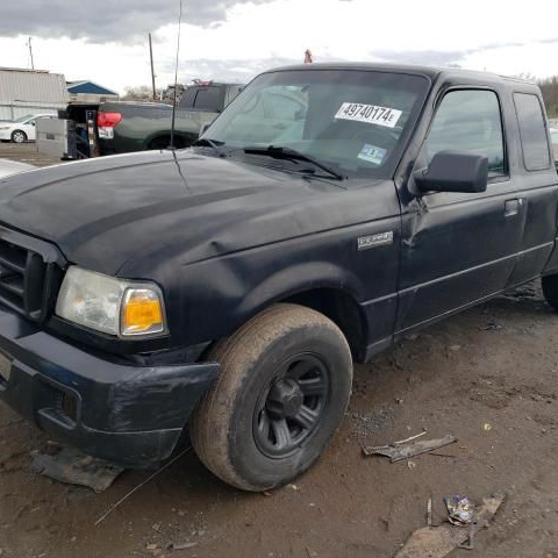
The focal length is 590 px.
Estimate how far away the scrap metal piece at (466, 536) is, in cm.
241.6
